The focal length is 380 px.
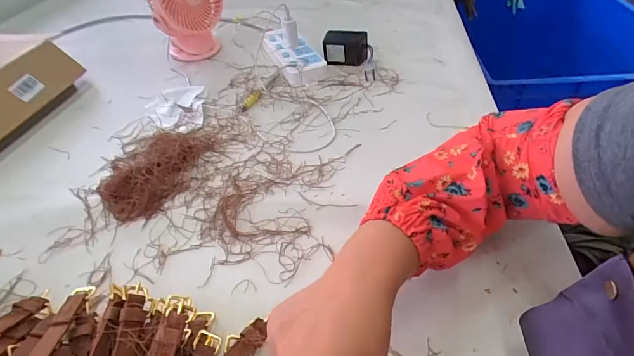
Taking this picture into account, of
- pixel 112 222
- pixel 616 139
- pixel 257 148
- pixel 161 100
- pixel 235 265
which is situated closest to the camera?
pixel 616 139

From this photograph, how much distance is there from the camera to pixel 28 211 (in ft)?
1.528

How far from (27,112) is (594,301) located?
735mm

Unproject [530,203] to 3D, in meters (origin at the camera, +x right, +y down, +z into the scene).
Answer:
(0.181, 0.021, 0.321)

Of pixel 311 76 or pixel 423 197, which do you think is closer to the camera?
pixel 423 197

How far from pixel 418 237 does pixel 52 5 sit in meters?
1.323

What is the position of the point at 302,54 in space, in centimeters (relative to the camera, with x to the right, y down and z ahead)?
(-2.6, -21.8, 66.4)

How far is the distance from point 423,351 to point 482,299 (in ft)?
0.251

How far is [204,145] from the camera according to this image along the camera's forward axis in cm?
53.0

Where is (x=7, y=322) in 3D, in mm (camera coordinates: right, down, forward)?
(-261, 122, 318)

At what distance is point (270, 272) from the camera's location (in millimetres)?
385

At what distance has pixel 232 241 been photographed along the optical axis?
0.415 m

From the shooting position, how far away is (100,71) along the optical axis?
0.996 meters

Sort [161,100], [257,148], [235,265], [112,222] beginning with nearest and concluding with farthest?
[235,265] → [112,222] → [257,148] → [161,100]

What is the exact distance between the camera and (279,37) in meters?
0.718

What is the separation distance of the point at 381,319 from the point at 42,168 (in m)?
0.511

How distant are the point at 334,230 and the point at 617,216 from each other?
0.801ft

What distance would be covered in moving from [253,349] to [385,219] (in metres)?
0.157

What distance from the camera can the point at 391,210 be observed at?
30.5cm

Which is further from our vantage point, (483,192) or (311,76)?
(311,76)

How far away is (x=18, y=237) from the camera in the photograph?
437mm

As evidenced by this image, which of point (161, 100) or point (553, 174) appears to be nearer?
point (553, 174)

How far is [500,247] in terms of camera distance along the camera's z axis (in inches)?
14.87
